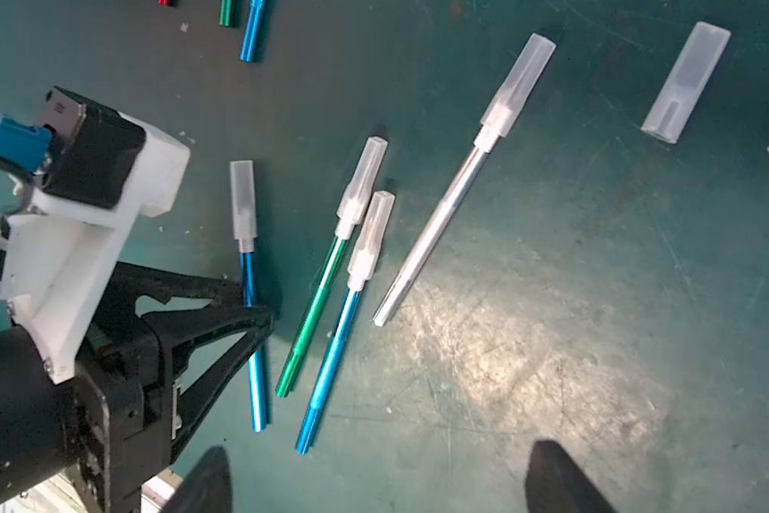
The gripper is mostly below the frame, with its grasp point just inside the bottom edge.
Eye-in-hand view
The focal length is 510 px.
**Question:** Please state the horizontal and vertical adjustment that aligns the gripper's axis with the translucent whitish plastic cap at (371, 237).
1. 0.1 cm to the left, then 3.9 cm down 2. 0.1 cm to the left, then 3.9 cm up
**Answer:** 1.

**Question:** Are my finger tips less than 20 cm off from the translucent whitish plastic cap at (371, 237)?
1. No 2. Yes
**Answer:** 2.

